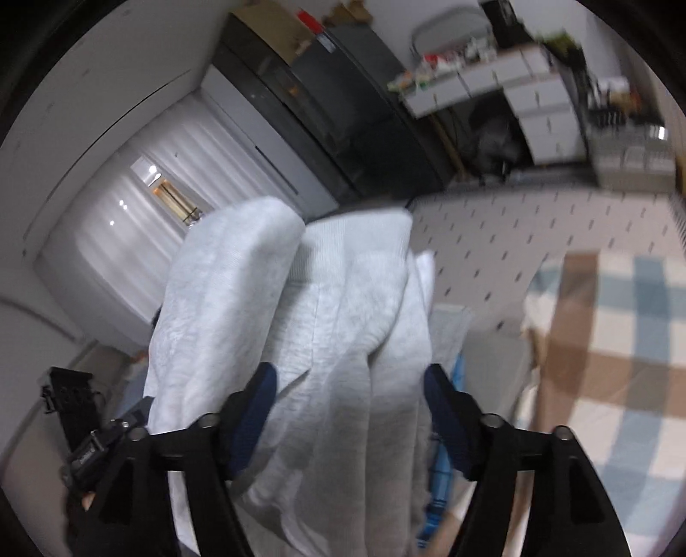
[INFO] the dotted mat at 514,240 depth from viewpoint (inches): 36.2
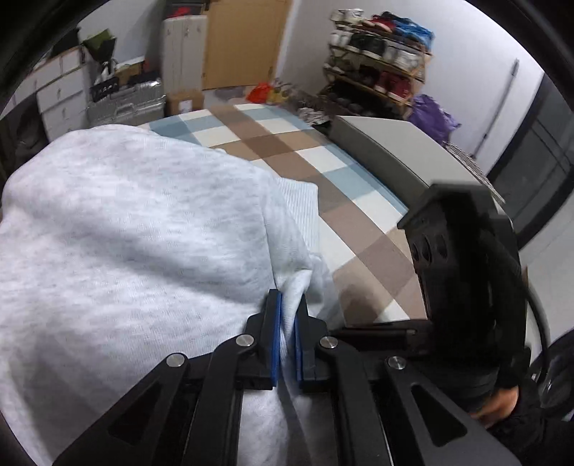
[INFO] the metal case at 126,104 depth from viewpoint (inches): 28.3
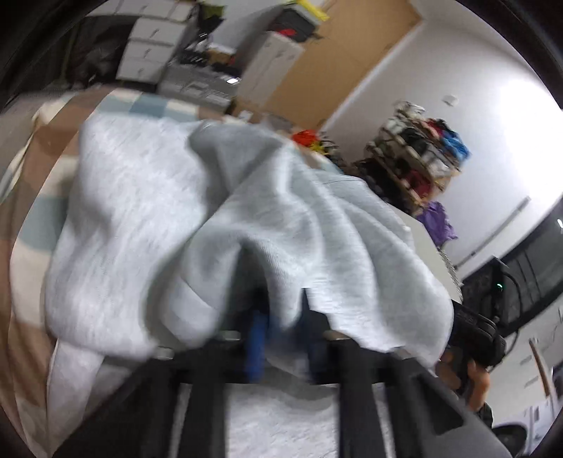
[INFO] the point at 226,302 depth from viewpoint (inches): 3.8
